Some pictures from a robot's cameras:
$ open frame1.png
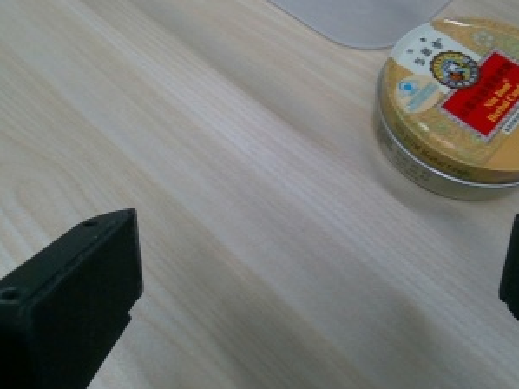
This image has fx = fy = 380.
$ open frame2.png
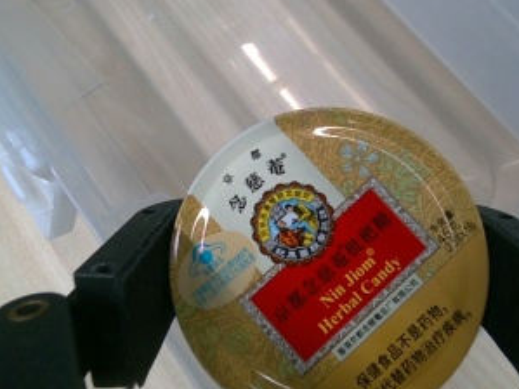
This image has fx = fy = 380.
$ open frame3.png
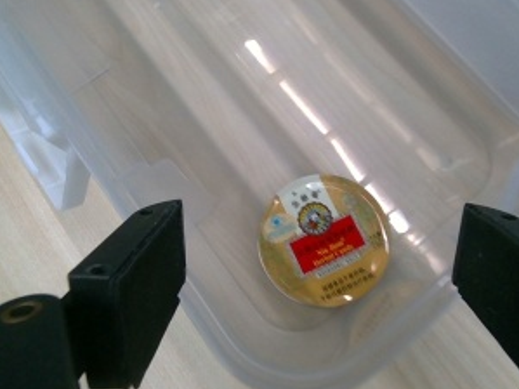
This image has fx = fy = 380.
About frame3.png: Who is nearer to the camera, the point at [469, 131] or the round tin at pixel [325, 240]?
The round tin at pixel [325, 240]
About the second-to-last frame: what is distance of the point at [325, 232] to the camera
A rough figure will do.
7 centimeters
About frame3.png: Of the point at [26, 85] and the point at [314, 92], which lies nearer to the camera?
The point at [26, 85]
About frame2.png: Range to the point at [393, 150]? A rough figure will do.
7 centimeters
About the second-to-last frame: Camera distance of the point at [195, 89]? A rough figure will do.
25 centimeters
